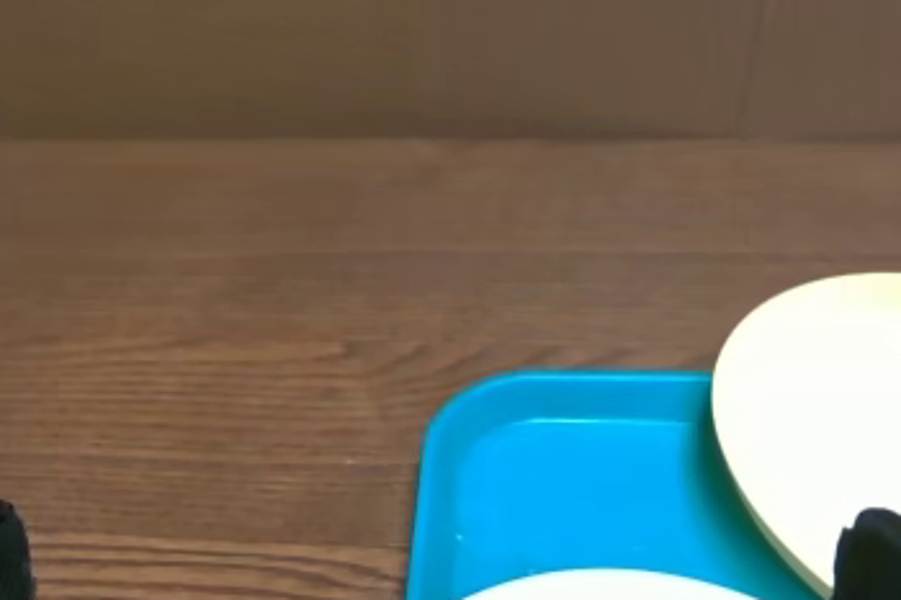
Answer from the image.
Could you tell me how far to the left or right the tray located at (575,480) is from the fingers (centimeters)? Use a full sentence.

To be in line with the tray located at (575,480), the fingertips should slide 5.4 cm to the right.

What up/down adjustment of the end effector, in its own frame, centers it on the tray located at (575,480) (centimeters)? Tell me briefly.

The gripper should go 14.8 cm down.

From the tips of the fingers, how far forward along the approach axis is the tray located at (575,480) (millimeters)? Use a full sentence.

Projected onto the approach axis, the distance from the fingertips to the tray located at (575,480) comes to 177 mm.

